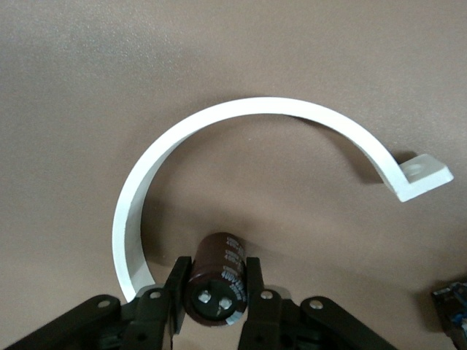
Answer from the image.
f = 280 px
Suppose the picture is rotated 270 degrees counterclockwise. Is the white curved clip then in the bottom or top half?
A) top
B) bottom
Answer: B)
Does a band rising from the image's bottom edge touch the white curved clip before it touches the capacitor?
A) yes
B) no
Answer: B)
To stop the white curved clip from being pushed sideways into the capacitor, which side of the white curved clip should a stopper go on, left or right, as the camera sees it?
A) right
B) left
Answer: B)
